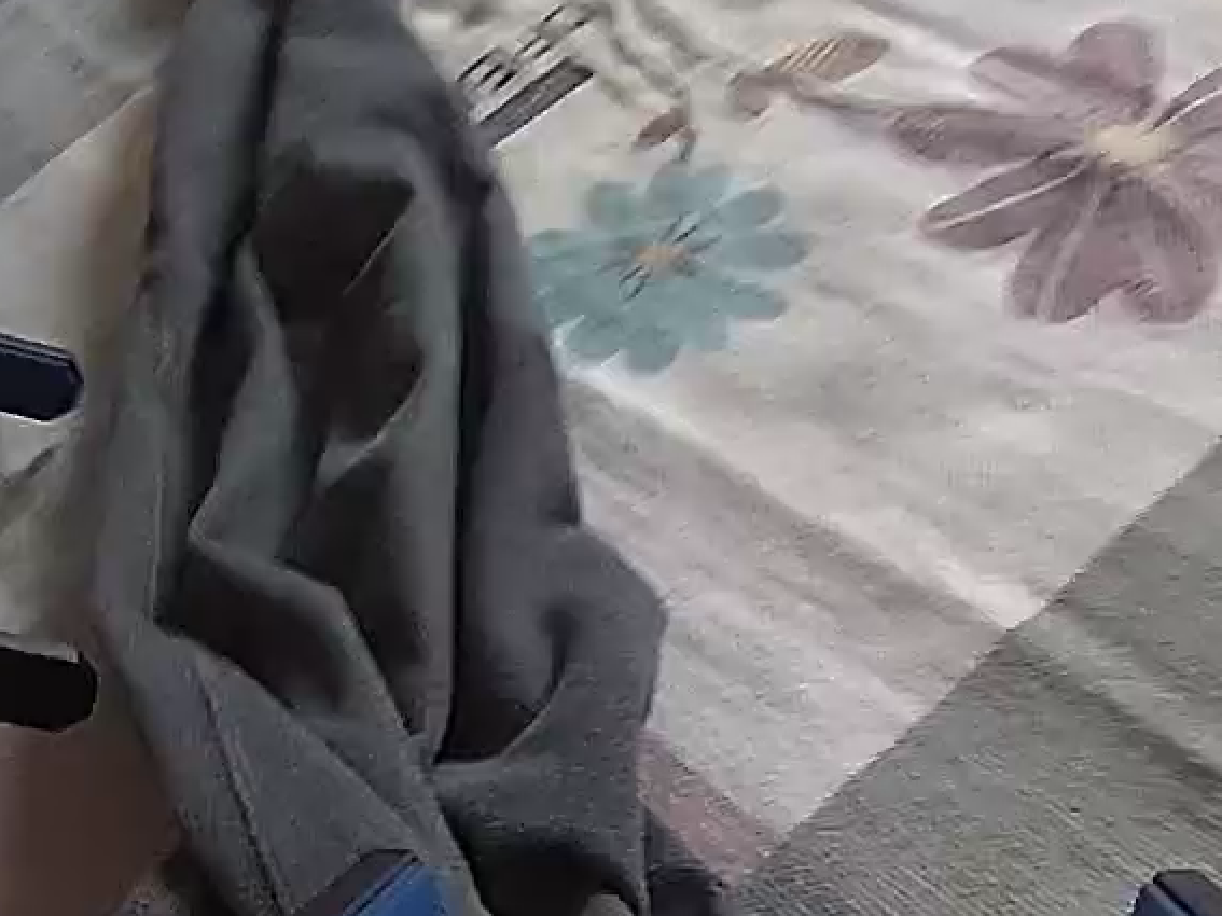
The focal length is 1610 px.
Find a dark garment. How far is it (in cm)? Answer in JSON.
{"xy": [369, 630], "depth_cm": 28.6}
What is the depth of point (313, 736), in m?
0.260
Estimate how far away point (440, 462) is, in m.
0.309
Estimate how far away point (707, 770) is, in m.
0.274
